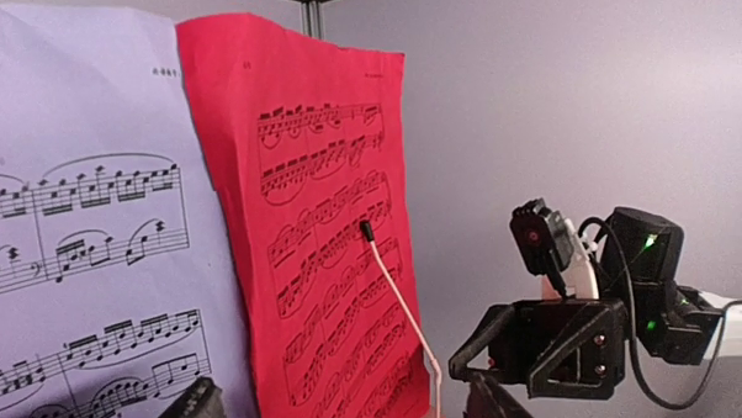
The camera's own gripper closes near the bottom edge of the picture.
(1) Fingertips to the pages at pixel 324,231: how far in centimeters?
Solution: About 11.8 cm.
